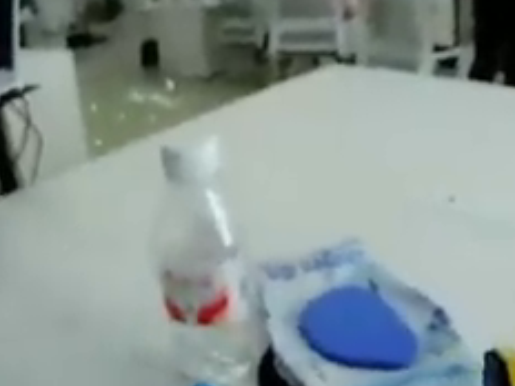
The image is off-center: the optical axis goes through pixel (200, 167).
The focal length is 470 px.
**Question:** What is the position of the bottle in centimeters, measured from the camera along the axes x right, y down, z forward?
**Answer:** (-0.1, 7.4, 26.2)

